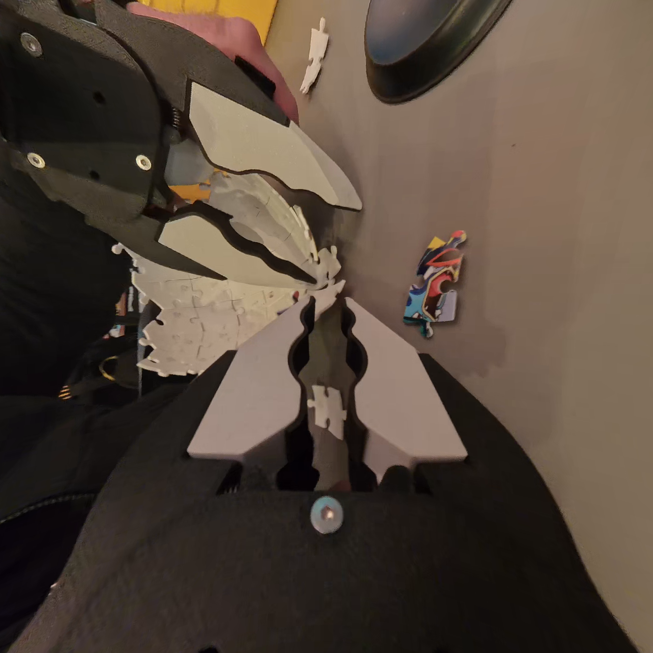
I want to know how far the surface at (567, 316) is from the surface at (624, 472). Answer in inches. Leave out the unit.
1.8
I want to know how far the surface at (563, 366) is from the surface at (127, 185). Answer in inches. Leave out the unit.
7.4
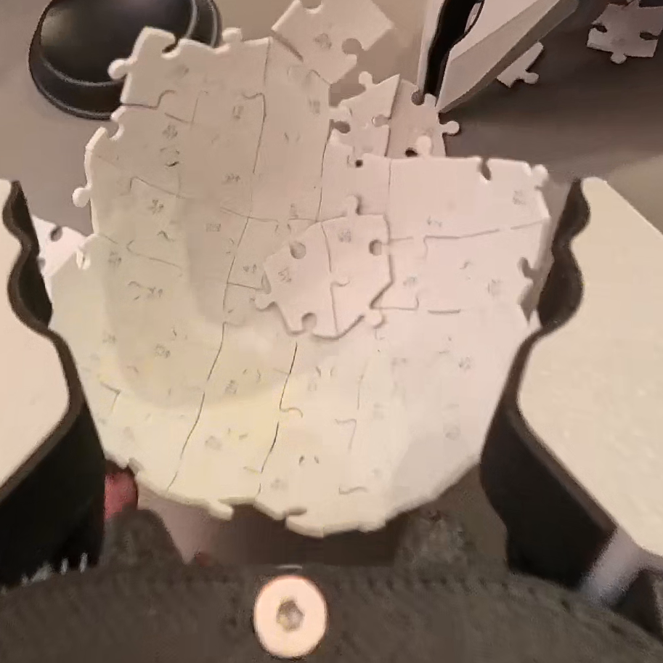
I want to know how far the surface at (7, 537) is from the surface at (62, 352). Answer in inches. Leave out the unit.
0.9
I want to know how far the surface at (296, 119) is from the surface at (269, 70). Answer in inches. Leave out the unit.
0.7
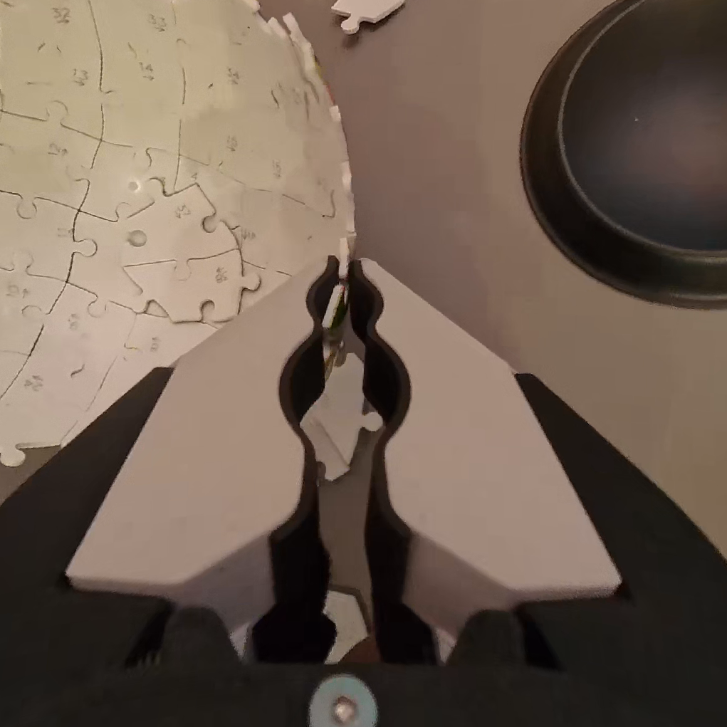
I want to know how far the surface at (713, 190) is from the surface at (300, 219). Answer in inches. Leave out the unit.
4.0
I want to know how far the surface at (661, 485) is from the surface at (15, 316). Answer in inches. Leave out the unit.
6.9
